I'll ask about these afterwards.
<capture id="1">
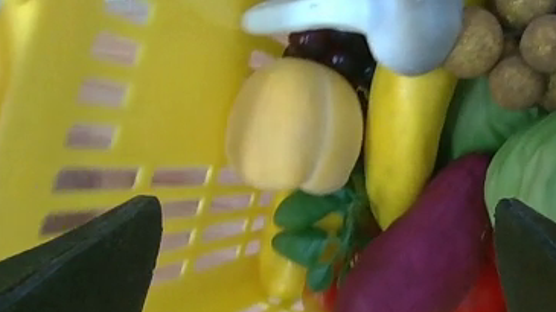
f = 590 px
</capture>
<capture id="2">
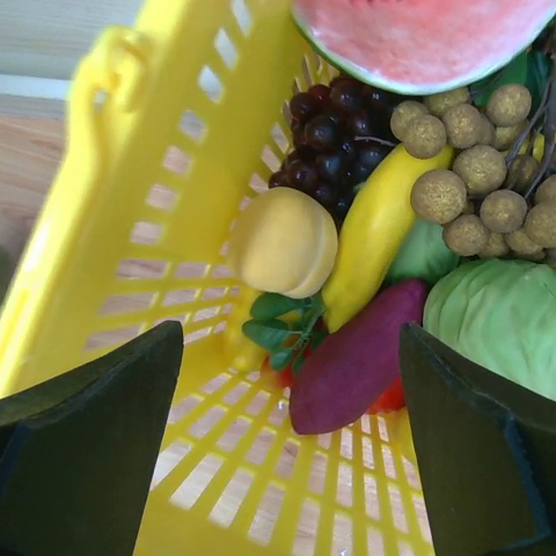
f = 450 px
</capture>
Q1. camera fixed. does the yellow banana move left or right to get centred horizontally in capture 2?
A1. Left.

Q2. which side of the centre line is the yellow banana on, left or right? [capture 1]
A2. Right.

